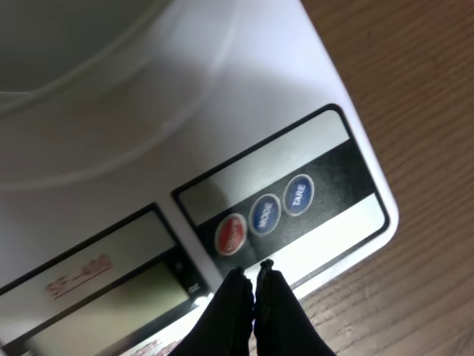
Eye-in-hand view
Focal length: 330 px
Prompt: Keeping the scale near column 84, row 260 where it is, which way must the button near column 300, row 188 be moved to reach it, right or left?
Response: Left

Prompt: If you start at the scale near column 84, row 260 and move toward the button in the picture, do you go down or up?
Response: Up

Prompt: Considering only width, is the button narrow enough to pass between fingers opened to 2.4 cm? True or false?
Response: True

